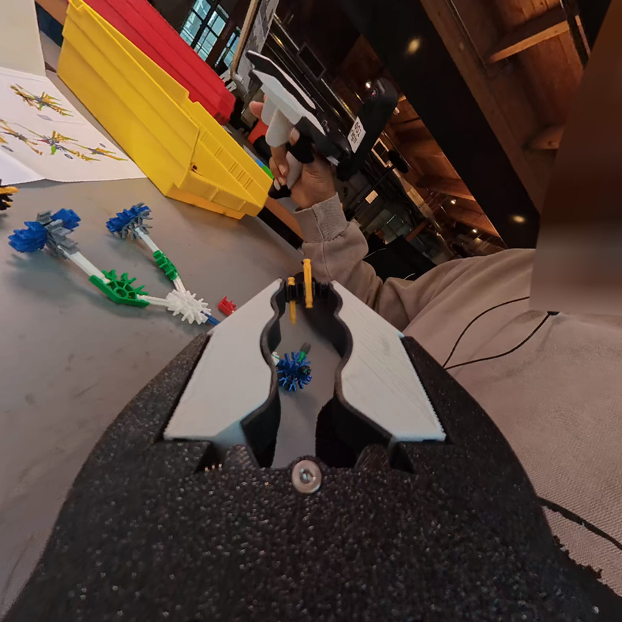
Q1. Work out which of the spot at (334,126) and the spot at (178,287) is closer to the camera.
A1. spot at (178,287)

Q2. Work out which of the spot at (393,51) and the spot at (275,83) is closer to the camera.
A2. spot at (275,83)

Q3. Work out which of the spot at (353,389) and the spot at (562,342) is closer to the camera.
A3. spot at (353,389)

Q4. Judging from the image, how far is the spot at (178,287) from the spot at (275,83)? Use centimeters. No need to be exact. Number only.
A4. 24

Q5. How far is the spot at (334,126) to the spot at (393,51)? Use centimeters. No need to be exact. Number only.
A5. 404

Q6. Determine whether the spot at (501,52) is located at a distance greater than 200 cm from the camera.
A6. yep

